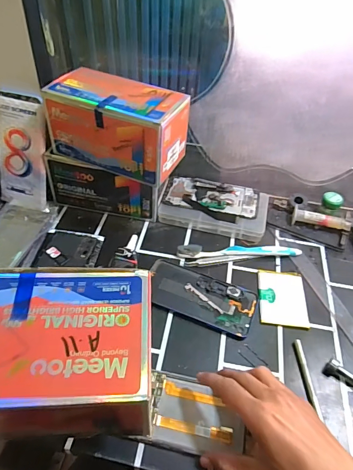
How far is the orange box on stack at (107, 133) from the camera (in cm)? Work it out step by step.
Edge pixels: (44, 106), (186, 144)
True span parallel to the image plane ≈ 20.7 cm
Span in the image = sqrt((186 - 44)^2 + (144 - 106)^2) = 147 px
Focal length ≈ 350 px
Depth = focal length * true span / span in the image = 350 * 20.7 / 147 = 49.3 cm
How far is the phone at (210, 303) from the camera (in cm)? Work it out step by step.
Edge pixels: (152, 280), (253, 317)
True span parallel to the image plane ≈ 14.4 cm
Span in the image = sqrt((253 - 152)^2 + (317 - 280)^2) = 108 px
Depth = focal length * true span / span in the image = 350 * 14.4 / 108 = 46.7 cm
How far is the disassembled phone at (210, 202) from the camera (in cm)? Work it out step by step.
Edge pixels: (166, 192), (257, 208)
True span parallel to the image plane ≈ 15.2 cm
Span in the image = sqrt((257 - 166)^2 + (208 - 192)^2) = 92 px
Depth = focal length * true span / span in the image = 350 * 15.2 / 92 = 57.8 cm
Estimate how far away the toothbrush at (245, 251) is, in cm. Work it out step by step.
Edge pixels: (177, 251), (301, 253)
True span parallel to the image plane ≈ 18.6 cm
Span in the image = sqrt((301 - 177)^2 + (253 - 251)^2) = 124 px
Depth = focal length * true span / span in the image = 350 * 18.6 / 124 = 52.5 cm
